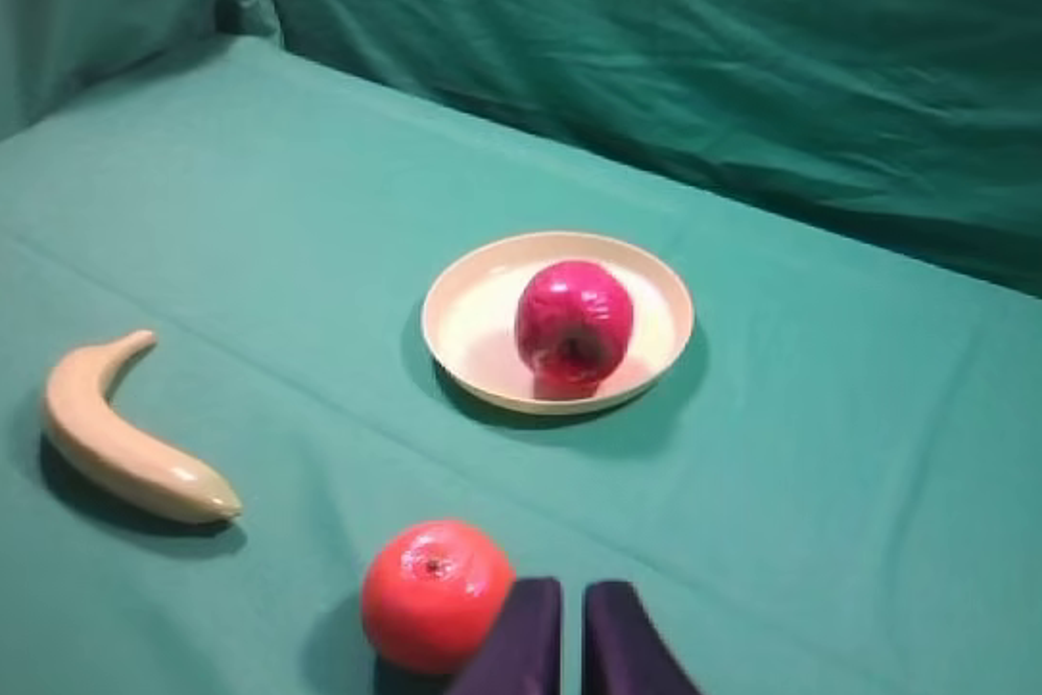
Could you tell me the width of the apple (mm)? approximately 73 mm
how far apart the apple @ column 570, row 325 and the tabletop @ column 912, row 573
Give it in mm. approximately 235 mm
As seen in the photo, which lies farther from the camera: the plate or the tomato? the plate
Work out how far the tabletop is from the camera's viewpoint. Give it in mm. approximately 510 mm
